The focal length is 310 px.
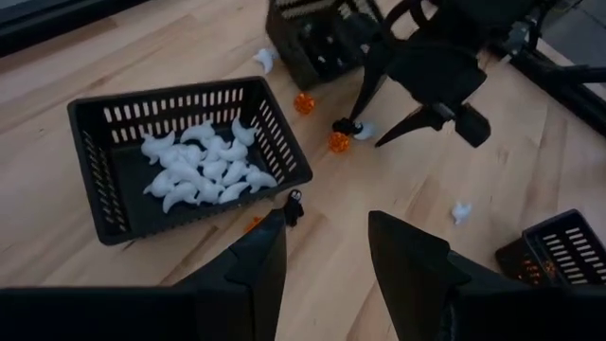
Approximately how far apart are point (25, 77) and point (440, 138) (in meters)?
0.455

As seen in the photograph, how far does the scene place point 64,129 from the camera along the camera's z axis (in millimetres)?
257

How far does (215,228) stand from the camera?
0.262 m

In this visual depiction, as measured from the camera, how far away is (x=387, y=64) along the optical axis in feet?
0.948

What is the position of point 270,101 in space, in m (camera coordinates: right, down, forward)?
(-0.032, -0.064, 0.278)

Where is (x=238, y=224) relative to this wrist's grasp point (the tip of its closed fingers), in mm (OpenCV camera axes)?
(-69, 27, 160)

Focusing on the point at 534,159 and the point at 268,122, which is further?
the point at 534,159

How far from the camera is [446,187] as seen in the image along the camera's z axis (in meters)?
0.377

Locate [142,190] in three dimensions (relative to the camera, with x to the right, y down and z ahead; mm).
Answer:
(-135, 15, 252)

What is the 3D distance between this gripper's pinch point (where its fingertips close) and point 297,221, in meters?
0.184

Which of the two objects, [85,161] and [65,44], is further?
[65,44]

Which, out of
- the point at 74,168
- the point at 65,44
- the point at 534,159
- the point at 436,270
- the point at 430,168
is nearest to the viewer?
the point at 436,270

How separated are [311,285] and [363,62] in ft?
0.738

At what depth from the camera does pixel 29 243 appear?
8.42 inches

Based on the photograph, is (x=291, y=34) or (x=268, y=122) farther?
(x=291, y=34)

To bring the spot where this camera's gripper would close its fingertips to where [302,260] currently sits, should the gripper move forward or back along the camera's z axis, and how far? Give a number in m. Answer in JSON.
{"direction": "forward", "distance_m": 0.165}

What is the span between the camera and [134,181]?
0.254 m

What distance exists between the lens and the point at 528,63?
0.567m

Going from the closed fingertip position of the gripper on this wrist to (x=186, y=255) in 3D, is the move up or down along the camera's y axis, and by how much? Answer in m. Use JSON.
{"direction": "down", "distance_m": 0.047}

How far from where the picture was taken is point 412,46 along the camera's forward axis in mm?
274

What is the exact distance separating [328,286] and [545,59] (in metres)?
0.631

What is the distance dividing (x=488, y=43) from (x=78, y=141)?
333mm

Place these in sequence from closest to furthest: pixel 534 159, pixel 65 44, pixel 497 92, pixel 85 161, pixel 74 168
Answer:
pixel 85 161
pixel 74 168
pixel 65 44
pixel 534 159
pixel 497 92

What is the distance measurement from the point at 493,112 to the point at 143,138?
0.500 metres

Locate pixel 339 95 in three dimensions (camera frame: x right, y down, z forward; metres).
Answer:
(0.043, -0.098, 0.387)

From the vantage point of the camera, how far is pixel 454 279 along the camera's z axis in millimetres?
61

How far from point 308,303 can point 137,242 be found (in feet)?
0.480
